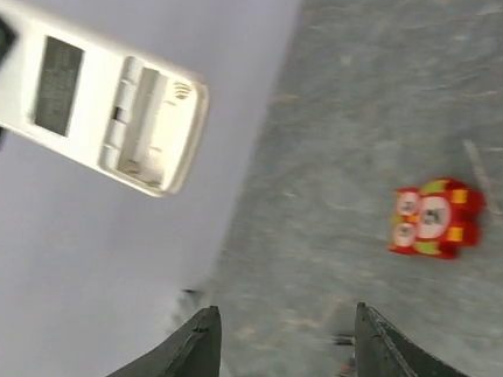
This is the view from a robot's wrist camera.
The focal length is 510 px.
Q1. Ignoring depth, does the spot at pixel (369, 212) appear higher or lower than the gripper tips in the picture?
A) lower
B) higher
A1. B

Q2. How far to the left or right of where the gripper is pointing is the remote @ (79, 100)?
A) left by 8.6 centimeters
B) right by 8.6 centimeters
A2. A

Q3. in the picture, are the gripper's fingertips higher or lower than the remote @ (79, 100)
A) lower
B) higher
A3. A

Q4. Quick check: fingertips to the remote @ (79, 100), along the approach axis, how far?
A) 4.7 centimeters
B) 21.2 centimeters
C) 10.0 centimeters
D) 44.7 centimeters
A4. C

